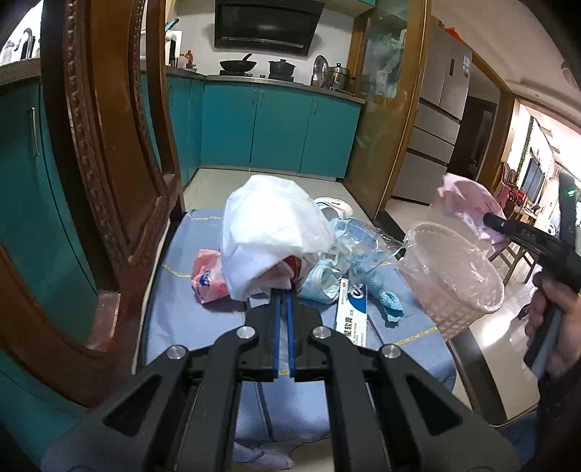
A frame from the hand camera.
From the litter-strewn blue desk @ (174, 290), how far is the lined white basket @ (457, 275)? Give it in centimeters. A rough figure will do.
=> 63 cm
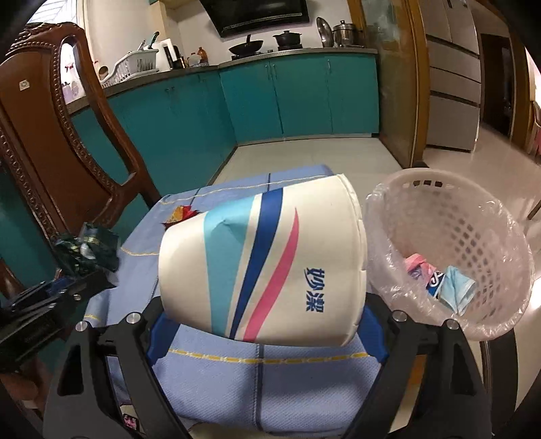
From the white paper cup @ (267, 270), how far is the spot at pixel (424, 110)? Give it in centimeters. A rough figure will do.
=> 136 cm
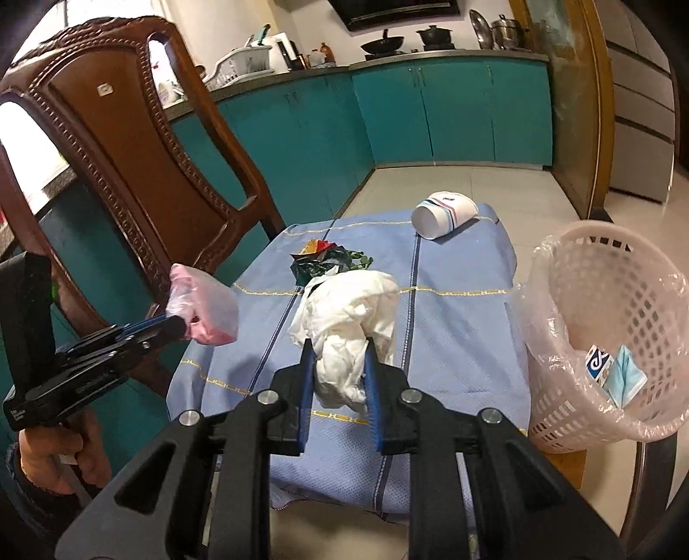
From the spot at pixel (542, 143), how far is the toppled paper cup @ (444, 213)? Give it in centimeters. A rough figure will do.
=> 157 cm
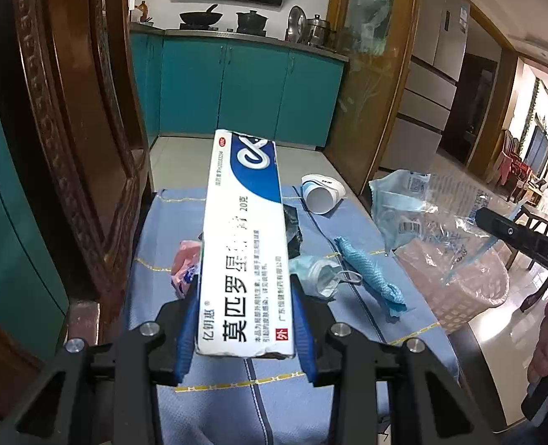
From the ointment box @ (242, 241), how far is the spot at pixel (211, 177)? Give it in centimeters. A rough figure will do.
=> 4 cm
